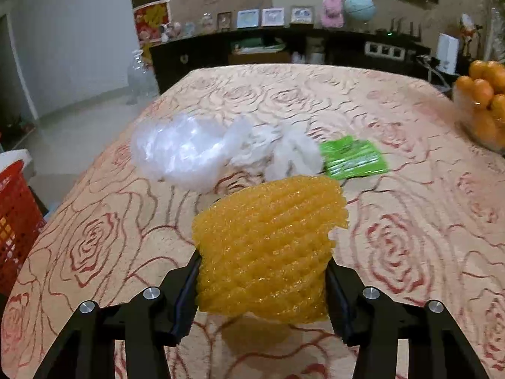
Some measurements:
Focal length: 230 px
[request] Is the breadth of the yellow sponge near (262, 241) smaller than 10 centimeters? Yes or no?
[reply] yes
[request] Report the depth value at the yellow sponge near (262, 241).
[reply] about 89 millimeters
